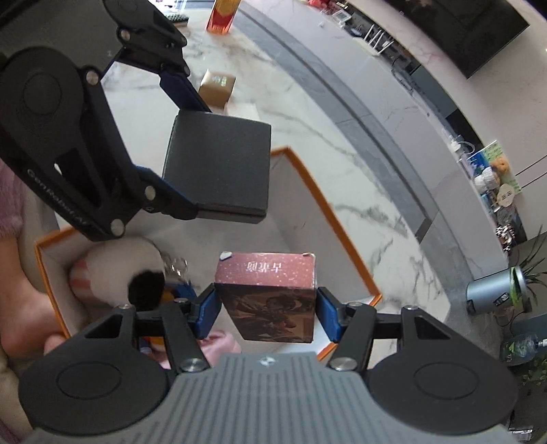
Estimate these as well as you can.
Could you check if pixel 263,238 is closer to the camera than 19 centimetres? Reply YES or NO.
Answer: NO.
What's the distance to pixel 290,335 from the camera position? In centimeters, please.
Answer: 13.8 centimetres from the camera.
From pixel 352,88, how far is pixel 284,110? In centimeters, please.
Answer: Estimated: 115.9 centimetres.
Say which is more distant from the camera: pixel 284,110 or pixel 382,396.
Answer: Pixel 284,110, I'd say.
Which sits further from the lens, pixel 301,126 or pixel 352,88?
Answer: Pixel 352,88, I'd say.
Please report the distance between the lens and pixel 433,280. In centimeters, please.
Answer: Around 46.5 centimetres.
